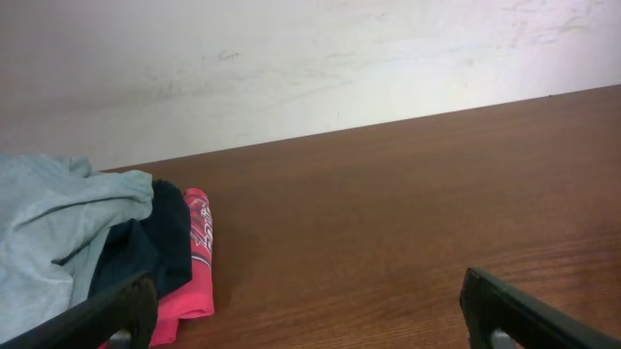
Q1. Along the approach vector, what's the offset from the TCP to the cloth @ (x=65, y=202)? Give it in inches.
A1. 5.8

Q2. What is the lateral distance, with direction, from the gripper tips to the cloth @ (x=65, y=202)? Give it in inches. Use signs: + is right.
A2. -7.9

